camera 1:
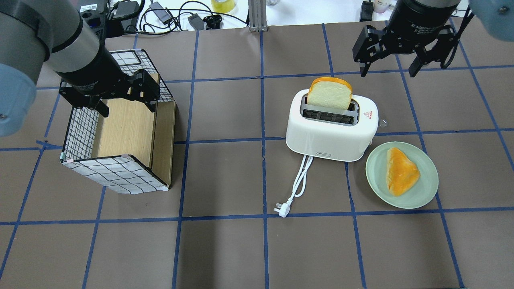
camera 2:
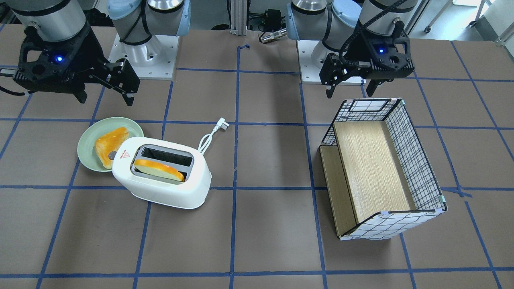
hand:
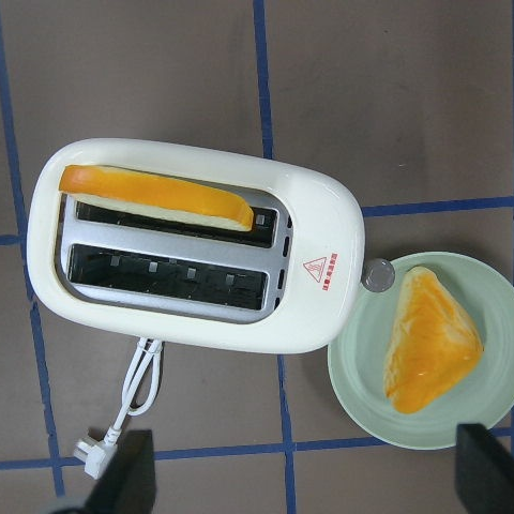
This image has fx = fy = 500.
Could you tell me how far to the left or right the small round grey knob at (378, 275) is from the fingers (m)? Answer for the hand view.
0.067 meters to the right
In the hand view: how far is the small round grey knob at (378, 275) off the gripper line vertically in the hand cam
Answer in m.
0.028 meters up
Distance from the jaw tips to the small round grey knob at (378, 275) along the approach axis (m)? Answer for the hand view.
approx. 0.191 meters
